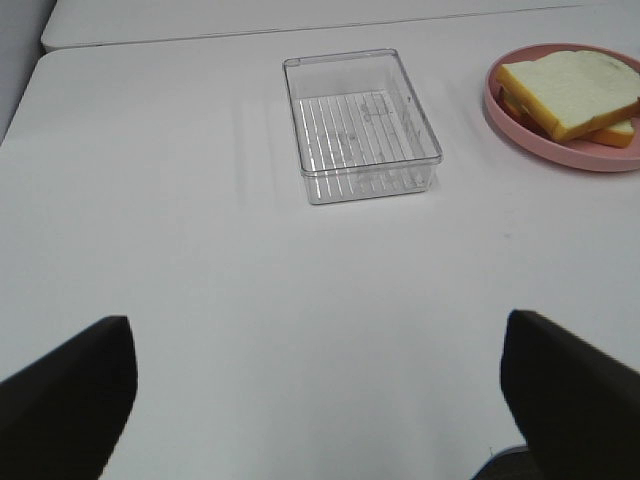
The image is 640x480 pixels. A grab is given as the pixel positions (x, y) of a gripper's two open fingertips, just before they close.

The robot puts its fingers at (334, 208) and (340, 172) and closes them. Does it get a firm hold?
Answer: Yes

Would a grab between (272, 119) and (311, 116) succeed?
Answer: Yes

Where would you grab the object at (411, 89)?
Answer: [[383, 116], [425, 94]]

